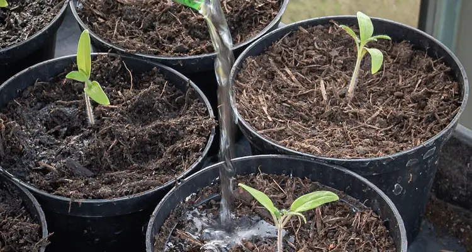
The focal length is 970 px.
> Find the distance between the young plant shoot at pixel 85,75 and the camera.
~567 mm
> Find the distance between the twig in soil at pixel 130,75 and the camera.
~612 mm
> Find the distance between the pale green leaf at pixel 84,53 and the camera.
~565 mm
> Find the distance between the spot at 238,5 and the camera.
~668 mm
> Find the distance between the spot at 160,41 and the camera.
~635 mm
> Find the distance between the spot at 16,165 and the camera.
~558 mm
